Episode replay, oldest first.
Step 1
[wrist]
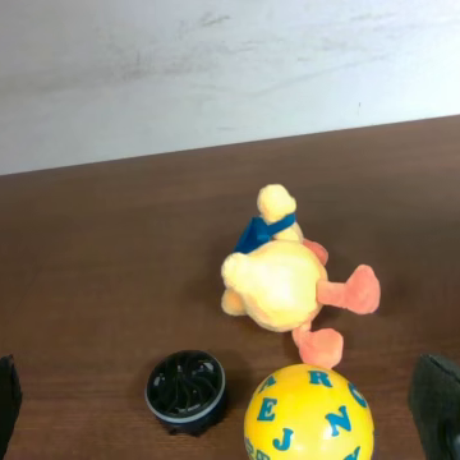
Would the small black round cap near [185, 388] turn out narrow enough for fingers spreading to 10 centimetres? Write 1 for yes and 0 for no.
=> 1
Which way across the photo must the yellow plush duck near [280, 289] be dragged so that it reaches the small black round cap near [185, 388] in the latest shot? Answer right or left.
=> left
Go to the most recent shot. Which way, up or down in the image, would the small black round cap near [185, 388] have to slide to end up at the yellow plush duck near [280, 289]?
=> up
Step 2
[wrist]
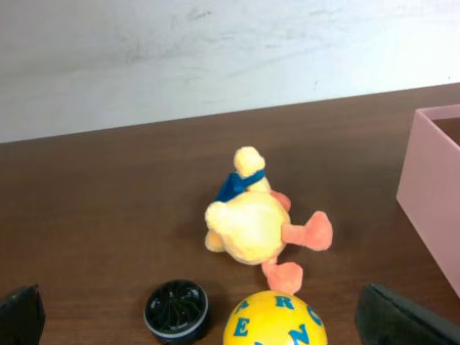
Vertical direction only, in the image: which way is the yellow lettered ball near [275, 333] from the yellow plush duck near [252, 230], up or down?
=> down
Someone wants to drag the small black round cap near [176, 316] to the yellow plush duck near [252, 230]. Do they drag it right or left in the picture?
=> right
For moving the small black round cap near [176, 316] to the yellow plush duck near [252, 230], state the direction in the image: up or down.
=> up
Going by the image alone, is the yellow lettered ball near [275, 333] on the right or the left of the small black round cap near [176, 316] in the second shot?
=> right
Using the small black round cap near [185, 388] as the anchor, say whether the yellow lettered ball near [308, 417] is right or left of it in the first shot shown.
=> right
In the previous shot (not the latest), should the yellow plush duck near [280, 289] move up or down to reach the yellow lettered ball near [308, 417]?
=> down
